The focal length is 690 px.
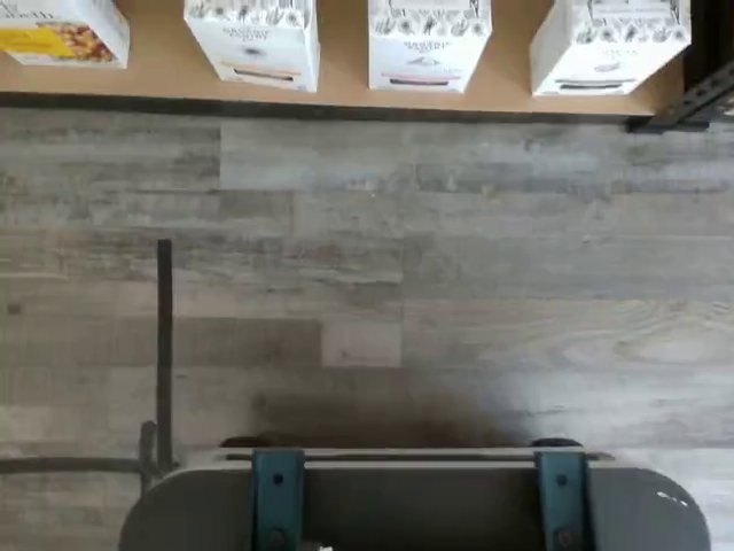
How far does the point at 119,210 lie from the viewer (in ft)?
3.036

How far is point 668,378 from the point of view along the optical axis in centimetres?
93.1

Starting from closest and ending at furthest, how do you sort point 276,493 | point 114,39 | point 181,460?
point 276,493 → point 114,39 → point 181,460

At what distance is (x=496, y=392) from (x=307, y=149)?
0.412 meters

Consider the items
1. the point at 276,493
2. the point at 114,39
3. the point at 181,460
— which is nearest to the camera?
the point at 276,493

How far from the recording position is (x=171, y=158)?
930 mm

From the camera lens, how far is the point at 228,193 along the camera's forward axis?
92.9cm

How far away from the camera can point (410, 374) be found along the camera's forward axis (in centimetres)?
92.0

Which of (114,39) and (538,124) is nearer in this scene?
(114,39)

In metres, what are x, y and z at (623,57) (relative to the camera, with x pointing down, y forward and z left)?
(-0.240, 0.728, -0.258)

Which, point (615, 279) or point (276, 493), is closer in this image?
point (276, 493)

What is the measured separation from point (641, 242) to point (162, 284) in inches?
25.39

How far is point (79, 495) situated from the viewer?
909mm

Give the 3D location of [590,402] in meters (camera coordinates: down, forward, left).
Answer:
(0.152, 0.927, -0.285)

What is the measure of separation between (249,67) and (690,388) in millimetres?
699

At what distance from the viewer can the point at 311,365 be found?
0.919 meters

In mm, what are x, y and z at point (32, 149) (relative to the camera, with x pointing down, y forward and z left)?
(-184, 927, 458)

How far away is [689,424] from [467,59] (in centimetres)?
56.4

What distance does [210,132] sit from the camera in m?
0.934

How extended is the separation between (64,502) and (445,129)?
704mm

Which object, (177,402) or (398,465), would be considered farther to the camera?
(177,402)

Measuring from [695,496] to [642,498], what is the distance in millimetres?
394

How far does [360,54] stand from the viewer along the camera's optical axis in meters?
0.869
